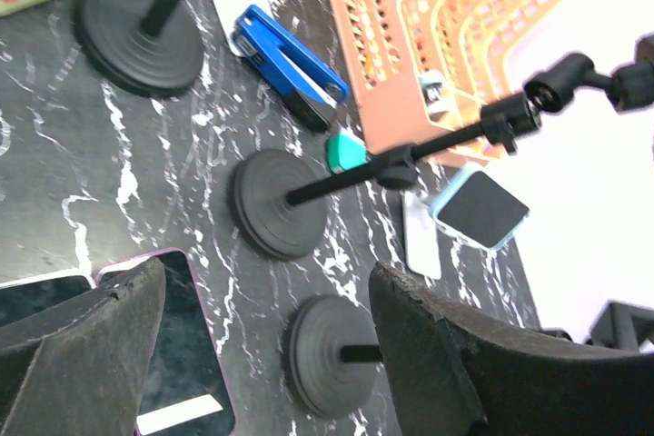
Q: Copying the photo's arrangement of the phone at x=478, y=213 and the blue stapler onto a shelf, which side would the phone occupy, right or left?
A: right
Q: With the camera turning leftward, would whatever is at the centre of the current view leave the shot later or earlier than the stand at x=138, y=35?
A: earlier
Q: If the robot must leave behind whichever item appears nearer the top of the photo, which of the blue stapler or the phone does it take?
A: the phone
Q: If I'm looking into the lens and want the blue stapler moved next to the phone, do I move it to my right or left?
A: left
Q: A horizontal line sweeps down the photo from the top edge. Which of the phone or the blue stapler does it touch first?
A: the blue stapler
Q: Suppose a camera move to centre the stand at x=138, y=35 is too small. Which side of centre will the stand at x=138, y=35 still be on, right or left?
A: left
